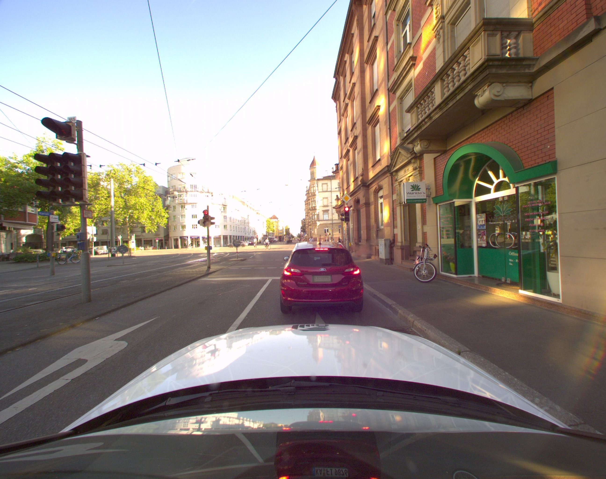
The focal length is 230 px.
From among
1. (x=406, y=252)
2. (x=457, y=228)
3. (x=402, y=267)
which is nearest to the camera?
(x=457, y=228)

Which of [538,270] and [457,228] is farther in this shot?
[457,228]

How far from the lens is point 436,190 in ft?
24.3

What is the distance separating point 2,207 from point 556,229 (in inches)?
1366

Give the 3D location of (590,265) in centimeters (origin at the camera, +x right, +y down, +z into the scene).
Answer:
(439, 42, 352)

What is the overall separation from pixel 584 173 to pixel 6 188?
34464 mm

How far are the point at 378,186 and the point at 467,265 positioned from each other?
286 inches

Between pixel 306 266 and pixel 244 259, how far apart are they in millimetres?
13508

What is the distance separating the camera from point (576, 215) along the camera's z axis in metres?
3.67

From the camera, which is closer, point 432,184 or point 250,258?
point 432,184

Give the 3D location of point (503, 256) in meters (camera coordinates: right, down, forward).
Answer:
(4.97, 0.47, 5.73)

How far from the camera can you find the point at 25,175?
70.8 feet

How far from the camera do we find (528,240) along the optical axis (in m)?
4.59

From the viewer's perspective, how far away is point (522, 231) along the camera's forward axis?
4.72 metres

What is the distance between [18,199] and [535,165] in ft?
112

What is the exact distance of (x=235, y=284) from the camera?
25.5 feet

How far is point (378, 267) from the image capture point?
34.0ft

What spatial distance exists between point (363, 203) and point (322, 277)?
1127cm

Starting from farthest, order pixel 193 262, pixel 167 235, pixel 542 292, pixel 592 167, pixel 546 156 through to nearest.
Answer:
pixel 167 235, pixel 193 262, pixel 542 292, pixel 546 156, pixel 592 167

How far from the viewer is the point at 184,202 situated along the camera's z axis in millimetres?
61804

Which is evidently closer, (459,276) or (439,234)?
(459,276)

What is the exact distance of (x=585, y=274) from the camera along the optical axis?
3584 millimetres

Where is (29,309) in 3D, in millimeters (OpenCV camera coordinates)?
(-6149, 1566, 5021)
